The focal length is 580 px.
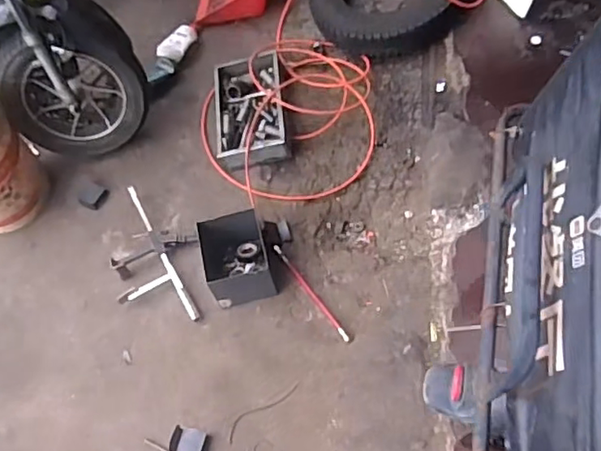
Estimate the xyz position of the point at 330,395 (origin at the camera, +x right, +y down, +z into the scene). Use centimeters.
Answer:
(7.0, 39.7, 131.3)

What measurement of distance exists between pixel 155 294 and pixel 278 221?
382mm

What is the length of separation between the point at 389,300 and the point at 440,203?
1.018 ft

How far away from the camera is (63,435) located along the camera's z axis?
1412mm

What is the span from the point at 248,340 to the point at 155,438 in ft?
1.064

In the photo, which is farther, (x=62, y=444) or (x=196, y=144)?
(x=196, y=144)

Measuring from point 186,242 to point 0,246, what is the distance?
592mm

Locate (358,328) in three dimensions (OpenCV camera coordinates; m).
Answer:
(0.143, 0.257, 1.413)

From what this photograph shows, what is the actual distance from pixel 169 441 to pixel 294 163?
0.824 metres

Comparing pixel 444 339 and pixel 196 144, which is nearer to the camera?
pixel 444 339

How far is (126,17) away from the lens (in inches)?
81.13

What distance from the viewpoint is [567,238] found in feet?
1.717

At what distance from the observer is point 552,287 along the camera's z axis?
20.97 inches

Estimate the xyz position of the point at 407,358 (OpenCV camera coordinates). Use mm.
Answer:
(250, 314, 1326)

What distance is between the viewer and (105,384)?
146.8cm

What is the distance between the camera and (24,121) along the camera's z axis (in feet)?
5.536

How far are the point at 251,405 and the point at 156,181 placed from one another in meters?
0.741

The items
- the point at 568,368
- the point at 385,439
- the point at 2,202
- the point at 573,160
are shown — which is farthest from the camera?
the point at 2,202

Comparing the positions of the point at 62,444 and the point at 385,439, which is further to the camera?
the point at 62,444

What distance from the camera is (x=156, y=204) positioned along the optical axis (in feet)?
5.519

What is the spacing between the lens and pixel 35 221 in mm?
1750

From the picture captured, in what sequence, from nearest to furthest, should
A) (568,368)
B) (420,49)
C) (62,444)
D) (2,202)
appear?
(568,368) → (62,444) → (2,202) → (420,49)

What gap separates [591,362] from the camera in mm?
446
